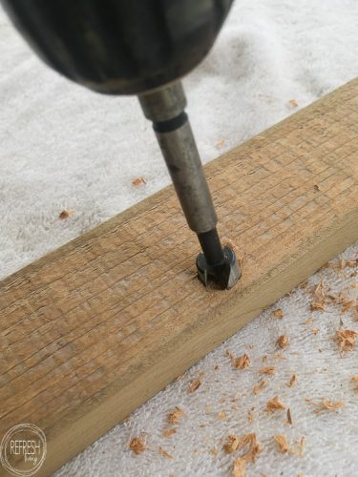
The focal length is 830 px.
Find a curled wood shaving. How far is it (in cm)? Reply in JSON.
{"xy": [243, 444], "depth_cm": 31.3}
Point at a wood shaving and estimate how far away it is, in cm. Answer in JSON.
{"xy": [326, 404], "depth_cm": 31.7}
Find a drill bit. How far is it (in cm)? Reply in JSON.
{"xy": [190, 182], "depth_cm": 27.2}
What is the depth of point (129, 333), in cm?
31.2
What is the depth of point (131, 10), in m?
0.22
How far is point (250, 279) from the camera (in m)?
0.32
